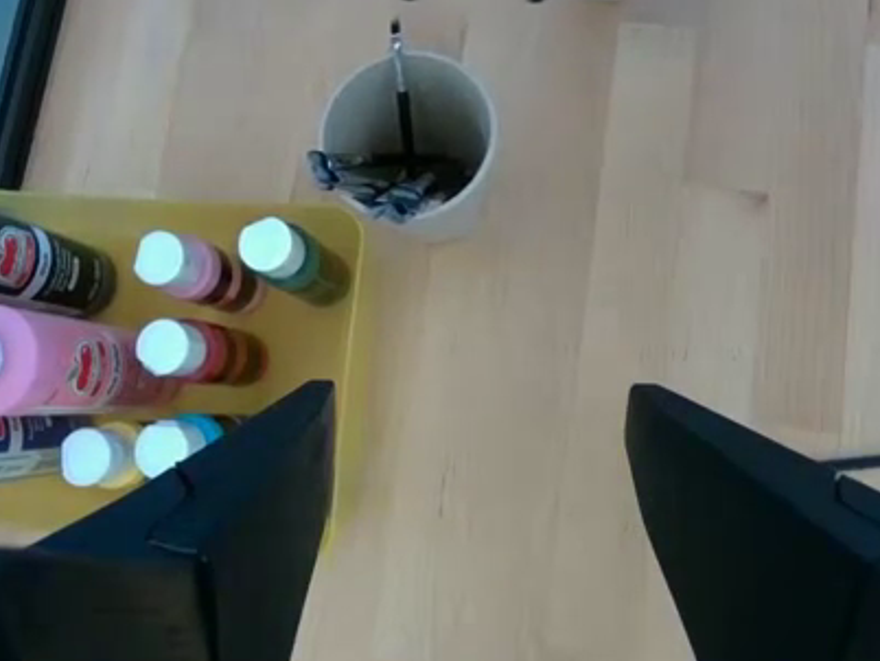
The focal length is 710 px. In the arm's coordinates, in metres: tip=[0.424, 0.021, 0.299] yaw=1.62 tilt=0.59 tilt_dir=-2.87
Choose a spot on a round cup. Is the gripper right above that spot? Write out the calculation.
Round cup: at (408, 147)
Going straight down, the gripper lands at: (511, 442)
Offset right in the image ≈ -0.048 m
Offset up in the image ≈ 0.151 m
Image right, in the arm's axes = (cos(yaw), sin(yaw)) = (cos(1.62), sin(1.62)) = (-0.049, 0.999)
Image up, in the arm's axes = (-sin(yaw), cos(yaw)) = (-0.999, -0.049)
Move = offset right × image right + offset up × image up = -0.048 × (-0.049, 0.999) + 0.151 × (-0.999, -0.049) = (-0.148, -0.055) m
New position = tip + move = (0.424, 0.021) + (-0.148, -0.055) = (0.276, -0.034) m
Length of the move = √((-0.148)² + (-0.055)²) = 0.158 m
Lined up (within 0.02 m)? 0.158 ≥ 0.02, so no
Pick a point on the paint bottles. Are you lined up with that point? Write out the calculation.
Paint bottles: at (36, 362)
Going straight down, the gripper lands at: (511, 442)
Offset right in the image ≈ -0.204 m
Offset up in the image ≈ 0.032 m
Image right, in the arm's axes = (cos(yaw), sin(yaw)) = (cos(1.62), sin(1.62)) = (-0.049, 0.999)
Image up, in the arm's axes = (-sin(yaw), cos(yaw)) = (-0.999, -0.049)
Move = offset right × image right + offset up × image up = -0.204 × (-0.049, 0.999) + 0.032 × (-0.999, -0.049) = (-0.022, -0.205) m
New position = tip + move = (0.424, 0.021) + (-0.022, -0.205) = (0.402, -0.184) m
Length of the move = √((-0.022)² + (-0.205)²) = 0.206 m
Lined up (within 0.02 m)? 0.206 ≥ 0.02, so no
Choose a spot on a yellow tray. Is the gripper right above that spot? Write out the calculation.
Yellow tray: at (298, 353)
Going straight down, the gripper lands at: (511, 442)
Offset right in the image ≈ -0.127 m
Offset up in the image ≈ 0.053 m
Image right, in the arm's axes = (cos(yaw), sin(yaw)) = (cos(1.62), sin(1.62)) = (-0.049, 0.999)
Image up, in the arm's axes = (-sin(yaw), cos(yaw)) = (-0.999, -0.049)
Move = offset right × image right + offset up × image up = -0.127 × (-0.049, 0.999) + 0.053 × (-0.999, -0.049) = (-0.047, -0.129) m
New position = tip + move = (0.424, 0.021) + (-0.047, -0.129) = (0.377, -0.108) m
Length of the move = √((-0.047)² + (-0.129)²) = 0.137 m
Lined up (within 0.02 m)? 0.137 ≥ 0.02, so no
